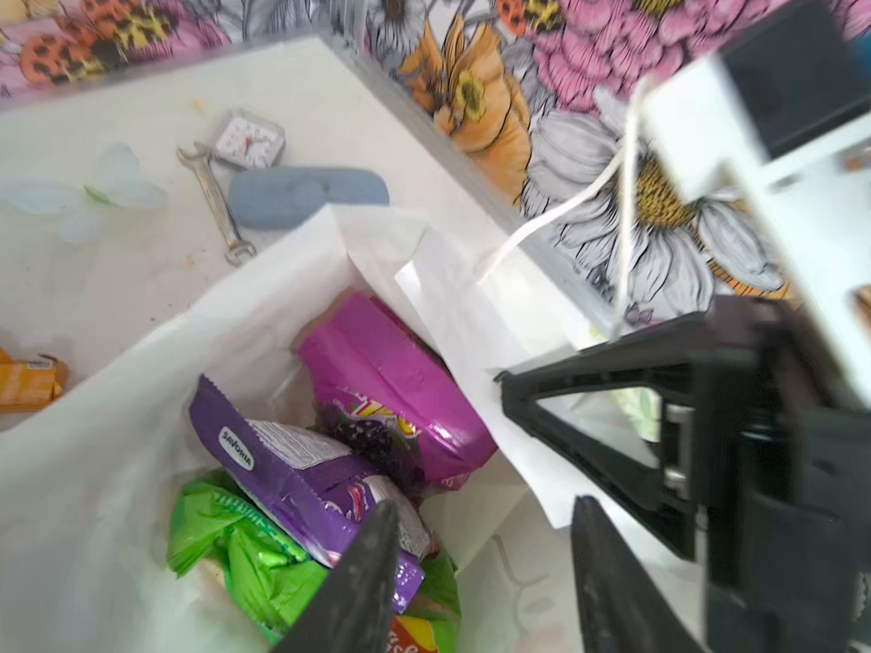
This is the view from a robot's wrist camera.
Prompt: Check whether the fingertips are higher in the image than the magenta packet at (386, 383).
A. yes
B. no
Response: B

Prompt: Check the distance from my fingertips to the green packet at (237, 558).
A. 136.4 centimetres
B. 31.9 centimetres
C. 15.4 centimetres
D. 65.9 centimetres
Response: C

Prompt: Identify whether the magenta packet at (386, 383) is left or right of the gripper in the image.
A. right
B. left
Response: B

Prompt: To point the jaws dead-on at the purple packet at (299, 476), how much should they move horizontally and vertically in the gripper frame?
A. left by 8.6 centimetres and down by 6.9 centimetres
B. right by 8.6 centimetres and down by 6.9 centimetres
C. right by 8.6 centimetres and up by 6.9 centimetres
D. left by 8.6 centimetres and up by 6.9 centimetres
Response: A

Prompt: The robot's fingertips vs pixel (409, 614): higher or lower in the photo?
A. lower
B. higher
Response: B

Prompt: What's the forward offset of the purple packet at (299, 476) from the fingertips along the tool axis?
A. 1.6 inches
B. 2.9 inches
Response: B

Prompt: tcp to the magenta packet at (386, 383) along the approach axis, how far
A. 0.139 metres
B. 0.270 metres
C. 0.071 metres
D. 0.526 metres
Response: A

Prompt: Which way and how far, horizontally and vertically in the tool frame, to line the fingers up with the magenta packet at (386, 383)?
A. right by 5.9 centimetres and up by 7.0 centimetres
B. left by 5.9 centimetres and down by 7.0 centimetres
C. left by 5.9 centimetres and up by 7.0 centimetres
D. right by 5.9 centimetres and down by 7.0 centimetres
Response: B

